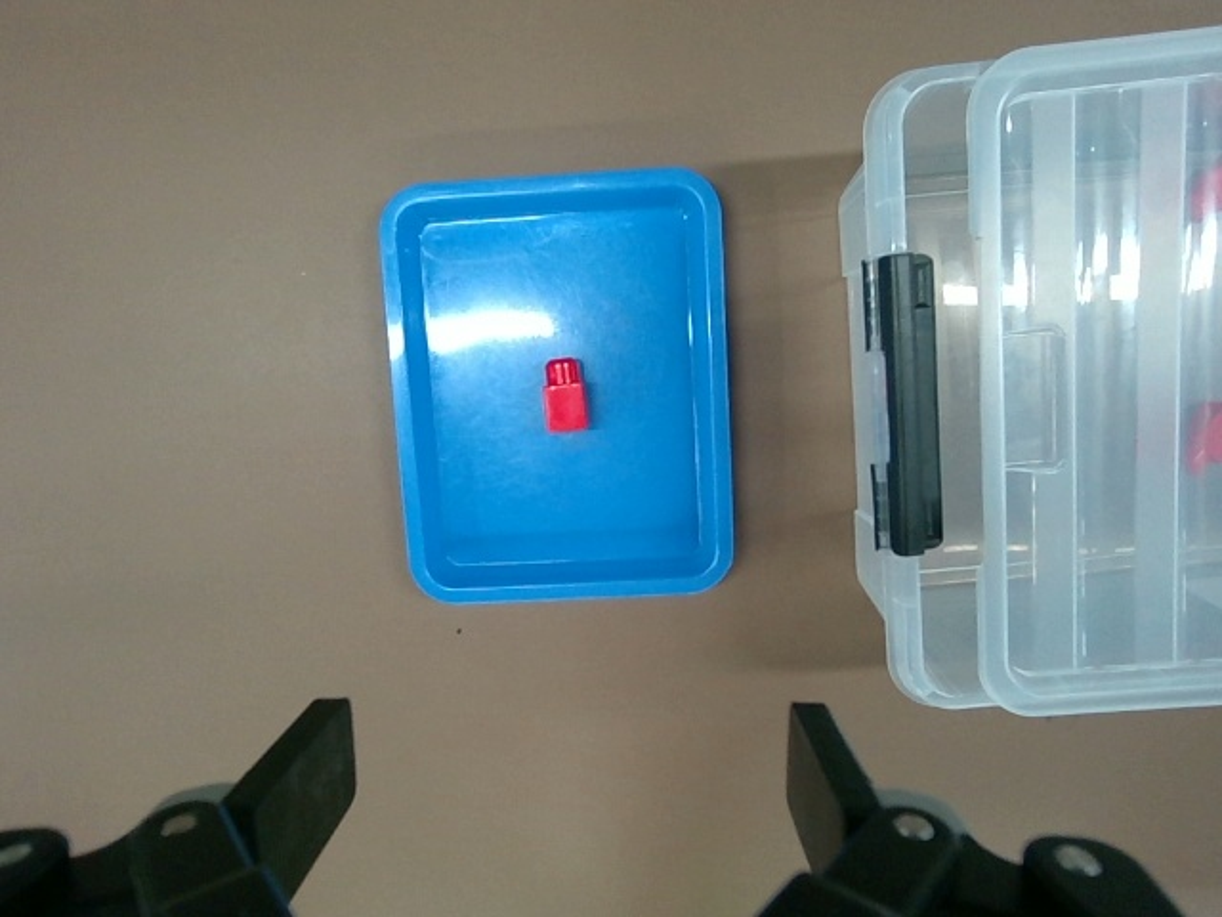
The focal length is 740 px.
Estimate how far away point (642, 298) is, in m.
0.60
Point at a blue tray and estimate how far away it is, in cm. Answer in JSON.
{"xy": [516, 276], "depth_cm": 59.8}
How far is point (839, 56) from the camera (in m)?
0.57
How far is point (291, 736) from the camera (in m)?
0.13
